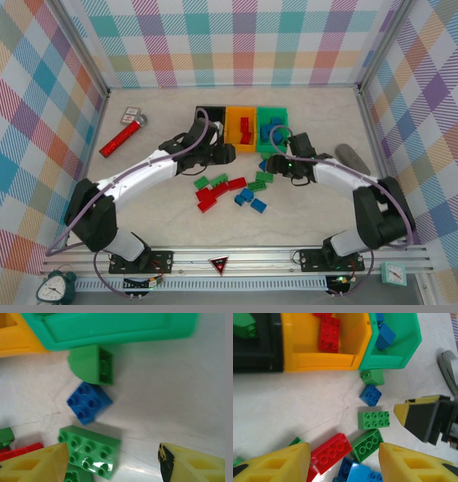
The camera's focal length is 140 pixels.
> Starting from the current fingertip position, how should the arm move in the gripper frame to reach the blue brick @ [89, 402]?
2.1cm to the left, 1.4cm up and 4.1cm forward, relative to the hand.
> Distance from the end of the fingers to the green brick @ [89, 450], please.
Close to 4.4cm.
